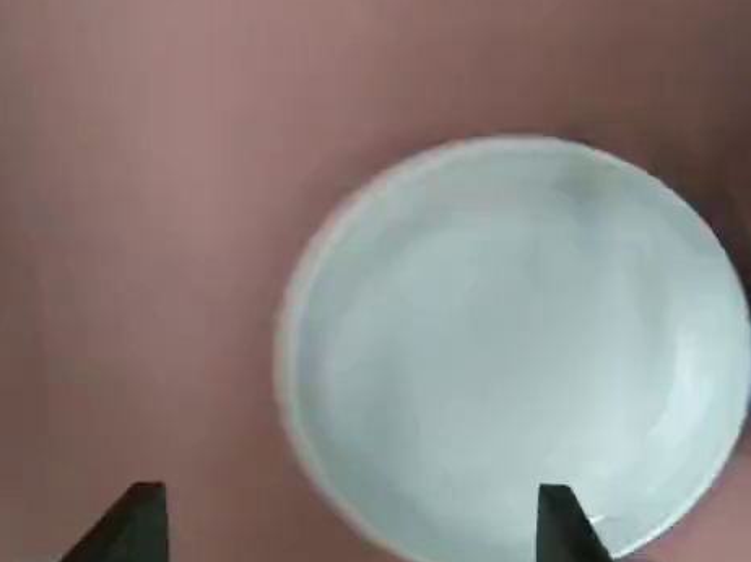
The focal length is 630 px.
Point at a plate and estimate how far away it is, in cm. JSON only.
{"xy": [514, 315], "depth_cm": 29.7}
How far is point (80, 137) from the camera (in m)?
0.30
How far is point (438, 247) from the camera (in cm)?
28.9
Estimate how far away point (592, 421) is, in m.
0.30
